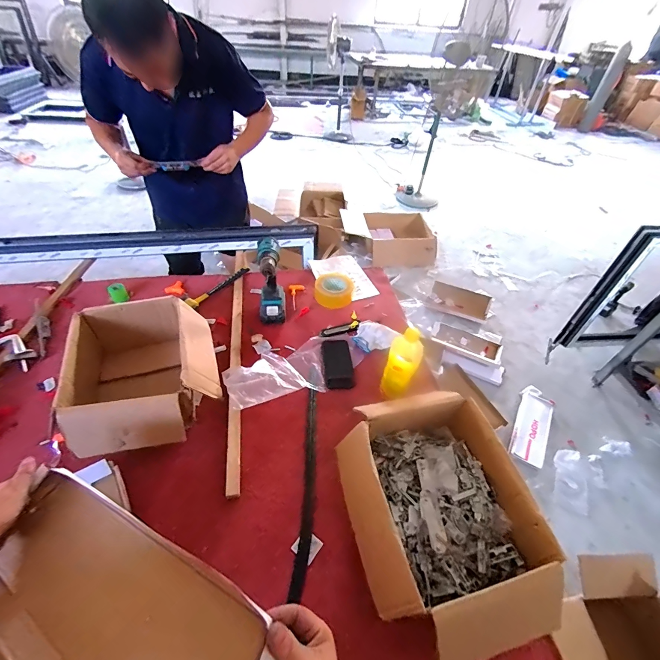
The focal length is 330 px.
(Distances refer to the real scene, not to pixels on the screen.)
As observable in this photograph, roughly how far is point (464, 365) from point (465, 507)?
1.507 metres

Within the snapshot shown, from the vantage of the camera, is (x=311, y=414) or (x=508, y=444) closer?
(x=311, y=414)

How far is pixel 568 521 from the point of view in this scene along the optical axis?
1387 mm

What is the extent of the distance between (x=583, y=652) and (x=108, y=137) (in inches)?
92.71

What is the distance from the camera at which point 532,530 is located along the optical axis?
20.66 inches

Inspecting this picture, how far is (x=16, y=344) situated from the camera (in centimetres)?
85.9

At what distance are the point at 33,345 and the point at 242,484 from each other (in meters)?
0.780

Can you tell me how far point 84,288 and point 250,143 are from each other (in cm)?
78.8

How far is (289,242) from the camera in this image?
1.261 meters

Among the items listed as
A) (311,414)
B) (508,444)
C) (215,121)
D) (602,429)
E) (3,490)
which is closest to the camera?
(3,490)

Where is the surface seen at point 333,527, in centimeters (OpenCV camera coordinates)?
(0.6, 38.1, 63.0)

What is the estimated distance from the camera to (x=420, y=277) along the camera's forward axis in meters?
2.627

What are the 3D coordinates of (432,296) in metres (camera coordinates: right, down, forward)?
(0.784, -0.257, 2.501)

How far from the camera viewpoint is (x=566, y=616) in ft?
3.605

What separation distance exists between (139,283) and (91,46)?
2.290ft

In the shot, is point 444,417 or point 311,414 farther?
point 311,414

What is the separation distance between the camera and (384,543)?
50.9cm

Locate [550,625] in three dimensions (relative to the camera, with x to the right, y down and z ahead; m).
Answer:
(0.333, 0.447, 0.494)

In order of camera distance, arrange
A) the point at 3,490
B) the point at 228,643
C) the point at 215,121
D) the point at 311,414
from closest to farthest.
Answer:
1. the point at 228,643
2. the point at 3,490
3. the point at 311,414
4. the point at 215,121

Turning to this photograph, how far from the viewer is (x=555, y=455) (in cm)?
162.5

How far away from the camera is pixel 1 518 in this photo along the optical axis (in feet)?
1.365

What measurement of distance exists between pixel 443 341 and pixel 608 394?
0.970 meters

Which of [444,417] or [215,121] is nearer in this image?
[444,417]
